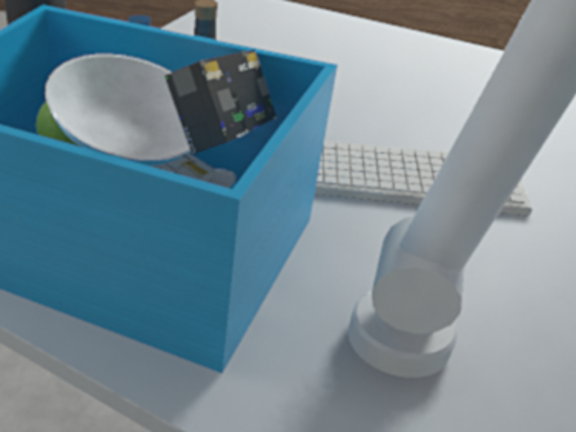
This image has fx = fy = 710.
> Between the bowl at (117, 108) and the box at (220, 99), what's the distance? Report lengths in centimeters. Leave out the unit.
16.3
> please estimate depth for the bowl at (117, 108)
Report lengths in centimeters. Leave out the unit.
81.7
> How far apart, point to point, are point (275, 220) and point (415, 169)? Report lengths in centimeters. Leave out the unit.
36.8
> Which of these is closer to the viewer: point (510, 168) or point (318, 106)?
point (510, 168)
> Find the real distance, not the image one, between point (395, 265) and point (318, 106). Report lengths in centimeters. Leave out the unit.
20.7
> More than 50 cm between the camera and point (275, 220)? Write 1 for yes and 0 for no.
1
> how far apart point (2, 183) and point (510, 168)
Report lengths in centimeters. Leave out the unit.
47.0
